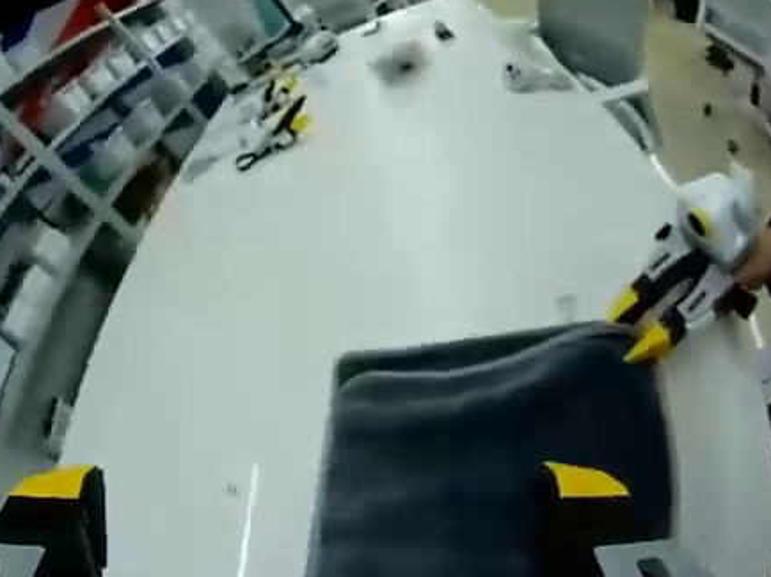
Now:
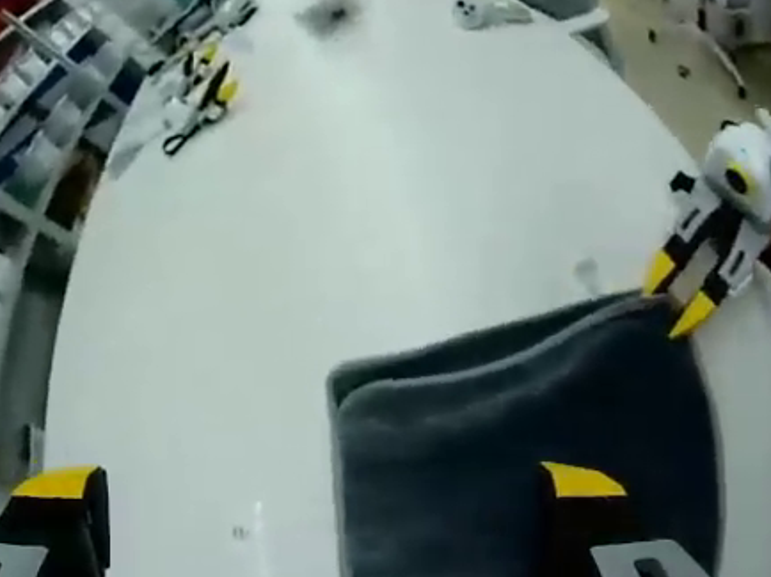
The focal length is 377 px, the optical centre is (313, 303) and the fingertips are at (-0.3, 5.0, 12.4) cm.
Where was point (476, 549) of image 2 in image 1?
[433, 531]
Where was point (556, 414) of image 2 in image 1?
[522, 417]
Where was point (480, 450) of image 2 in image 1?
[447, 438]
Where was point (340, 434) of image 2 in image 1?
[337, 411]
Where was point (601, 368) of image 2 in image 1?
[563, 380]
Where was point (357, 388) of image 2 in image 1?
[356, 374]
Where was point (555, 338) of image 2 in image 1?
[528, 351]
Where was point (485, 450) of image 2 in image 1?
[451, 439]
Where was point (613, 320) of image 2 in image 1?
[579, 341]
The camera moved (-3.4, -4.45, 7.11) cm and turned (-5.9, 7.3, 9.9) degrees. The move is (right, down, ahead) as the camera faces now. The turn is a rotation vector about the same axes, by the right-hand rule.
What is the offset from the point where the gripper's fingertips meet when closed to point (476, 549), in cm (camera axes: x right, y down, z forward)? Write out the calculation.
Same point in image 1: (433, 531)
Lens distortion: too large to triangulate
Depth by eye: about 22.5 cm
Right of the camera: about 12.6 cm
Down from the camera: about 19.0 cm
From the fingertips = (right, down, depth) - fingertips = (12.6, 19.0, 22.5) - (-0.3, 5.0, 12.4) = (12.9, 14.0, 10.1) cm
Between the fingers? no
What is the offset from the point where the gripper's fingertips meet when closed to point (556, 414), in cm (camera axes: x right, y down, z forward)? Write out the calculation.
Same point in image 1: (522, 417)
Lens distortion: too large to triangulate
Depth by eye: about 23.0 cm
Right of the camera: about 18.2 cm
Down from the camera: about 8.3 cm
From the fingertips = (right, down, depth) - fingertips = (18.2, 8.3, 23.0) - (-0.3, 5.0, 12.4) = (18.5, 3.3, 10.6) cm
Between the fingers? no
